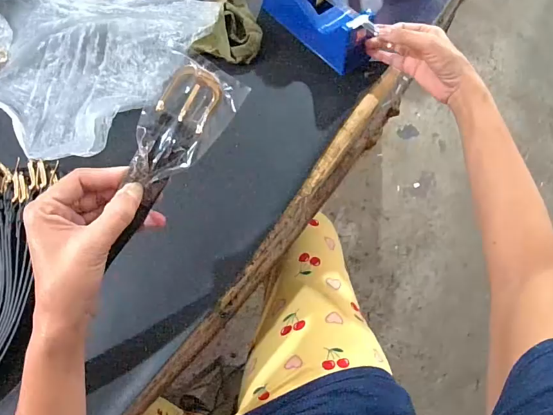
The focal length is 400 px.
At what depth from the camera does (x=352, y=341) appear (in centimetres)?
46.7

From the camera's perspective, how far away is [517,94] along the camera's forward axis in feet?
4.229

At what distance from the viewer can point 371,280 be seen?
3.760 ft

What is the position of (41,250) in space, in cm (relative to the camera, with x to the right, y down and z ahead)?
(-15.7, 3.1, 23.2)

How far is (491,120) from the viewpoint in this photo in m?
0.359

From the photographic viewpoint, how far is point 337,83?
0.464m

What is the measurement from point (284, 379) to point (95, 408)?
221 millimetres

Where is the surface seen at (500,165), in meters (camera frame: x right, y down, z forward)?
(0.225, -0.037, 0.348)

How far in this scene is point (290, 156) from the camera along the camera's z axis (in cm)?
43.5

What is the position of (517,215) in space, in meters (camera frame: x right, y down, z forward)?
(0.231, 0.011, 0.326)

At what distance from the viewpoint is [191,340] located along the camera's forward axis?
15.60 inches

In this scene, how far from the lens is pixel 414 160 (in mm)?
1254

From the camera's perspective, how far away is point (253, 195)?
0.424 meters
